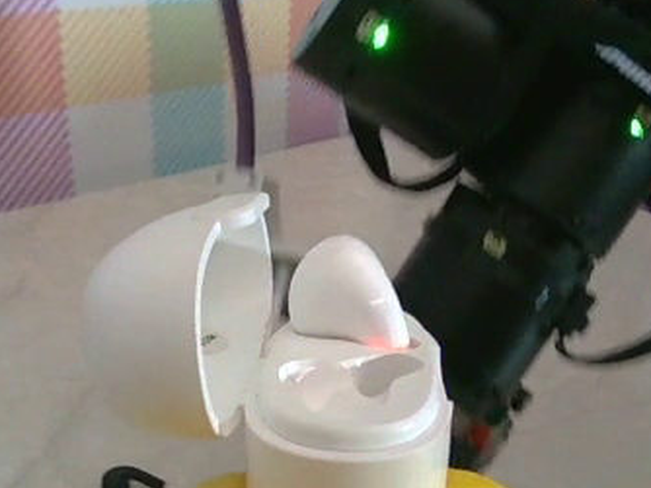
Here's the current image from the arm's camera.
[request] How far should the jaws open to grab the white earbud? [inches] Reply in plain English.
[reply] The real-world width of the white earbud is close to 0.5 inches.
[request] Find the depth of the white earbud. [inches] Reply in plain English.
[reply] The range from the camera to the white earbud is 3.5 inches.
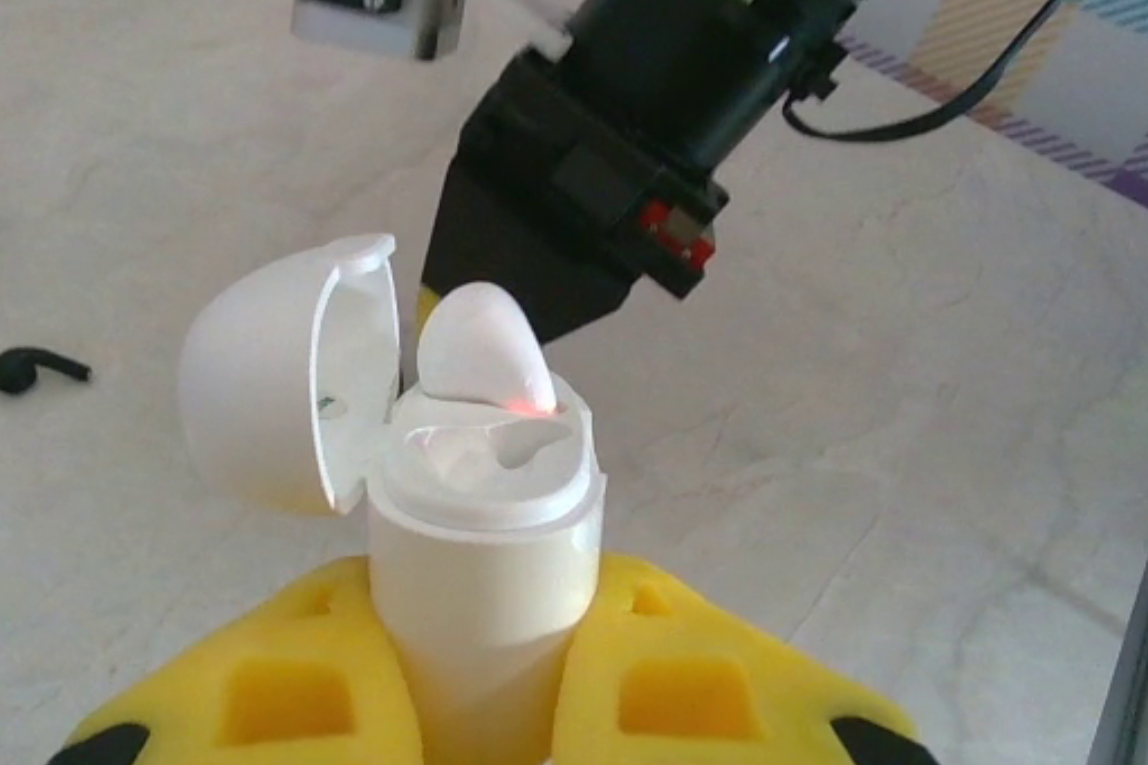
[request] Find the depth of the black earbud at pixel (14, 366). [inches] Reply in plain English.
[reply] The range from the camera to the black earbud at pixel (14, 366) is 12.2 inches.
